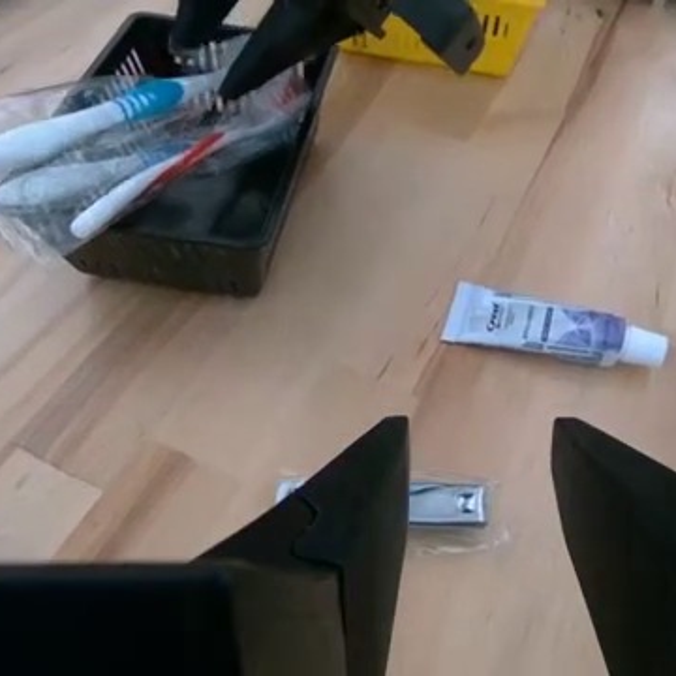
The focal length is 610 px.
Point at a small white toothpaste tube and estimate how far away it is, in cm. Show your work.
Location: (496, 320)
Edge pixels: (449, 310), (665, 357)
Size in the image = sqrt((665 - 449)^2 + (357 - 310)^2) = 221 px
Real size: about 10.1 cm
Distance from the camera = focal length * real size / size in the image = 610 * 10.1 / 221 = 27.9 cm
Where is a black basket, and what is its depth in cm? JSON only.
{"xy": [192, 243], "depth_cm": 24.0}
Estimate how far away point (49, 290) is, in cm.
28.0
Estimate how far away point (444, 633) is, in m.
0.21
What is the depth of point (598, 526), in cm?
8.4
